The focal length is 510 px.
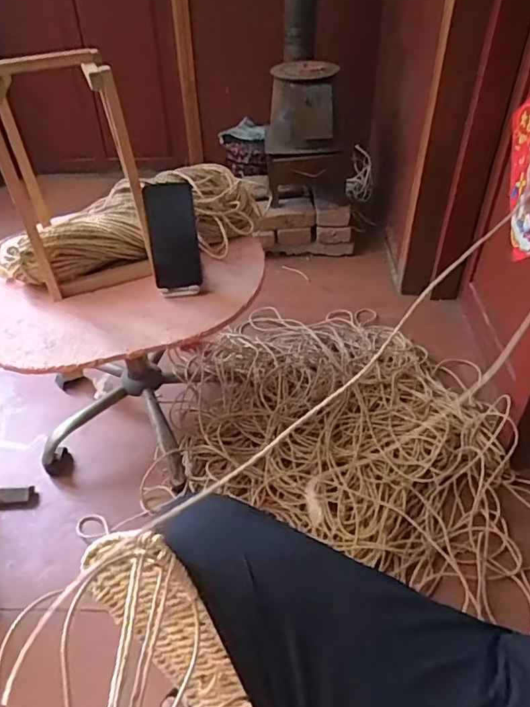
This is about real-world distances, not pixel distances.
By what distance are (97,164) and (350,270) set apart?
3.900 ft

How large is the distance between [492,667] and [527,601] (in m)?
0.530

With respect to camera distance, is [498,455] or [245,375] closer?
[498,455]

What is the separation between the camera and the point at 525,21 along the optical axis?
2.912 ft

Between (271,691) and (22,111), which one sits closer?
(271,691)

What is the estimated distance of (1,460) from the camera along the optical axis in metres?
1.089

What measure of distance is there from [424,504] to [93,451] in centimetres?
67.8

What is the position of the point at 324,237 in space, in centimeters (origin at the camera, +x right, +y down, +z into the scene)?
(18.7, -36.8, 159.8)

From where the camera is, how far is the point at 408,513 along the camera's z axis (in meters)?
0.947

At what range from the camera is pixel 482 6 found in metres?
0.837

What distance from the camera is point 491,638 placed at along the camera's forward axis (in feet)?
1.440

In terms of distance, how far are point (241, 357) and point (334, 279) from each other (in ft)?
1.648

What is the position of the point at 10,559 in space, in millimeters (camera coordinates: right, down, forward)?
(-466, 377, 936)

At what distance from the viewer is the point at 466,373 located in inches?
49.30

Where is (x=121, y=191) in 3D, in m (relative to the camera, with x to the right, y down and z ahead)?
(-0.257, -0.291, 0.904)

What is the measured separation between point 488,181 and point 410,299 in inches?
15.43

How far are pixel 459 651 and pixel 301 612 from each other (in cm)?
13.0

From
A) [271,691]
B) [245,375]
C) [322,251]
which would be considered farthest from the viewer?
[322,251]

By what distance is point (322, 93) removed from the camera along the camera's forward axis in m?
1.367

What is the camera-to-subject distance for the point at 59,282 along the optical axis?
834 mm

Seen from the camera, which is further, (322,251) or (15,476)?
(322,251)

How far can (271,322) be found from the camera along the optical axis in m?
1.390

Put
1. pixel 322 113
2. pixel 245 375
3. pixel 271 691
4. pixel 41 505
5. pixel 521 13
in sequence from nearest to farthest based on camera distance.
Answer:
pixel 271 691 < pixel 521 13 < pixel 41 505 < pixel 245 375 < pixel 322 113
